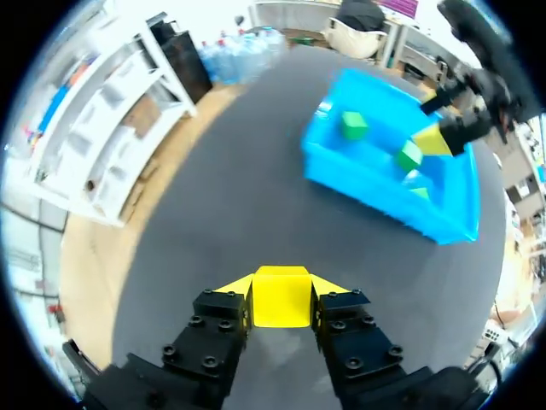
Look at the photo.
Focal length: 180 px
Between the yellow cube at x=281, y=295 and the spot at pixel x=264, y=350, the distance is 15 cm.
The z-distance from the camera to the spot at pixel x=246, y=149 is 24 cm.
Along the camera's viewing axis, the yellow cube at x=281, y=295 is 9 cm out.
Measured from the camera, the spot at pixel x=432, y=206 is 13 cm away.
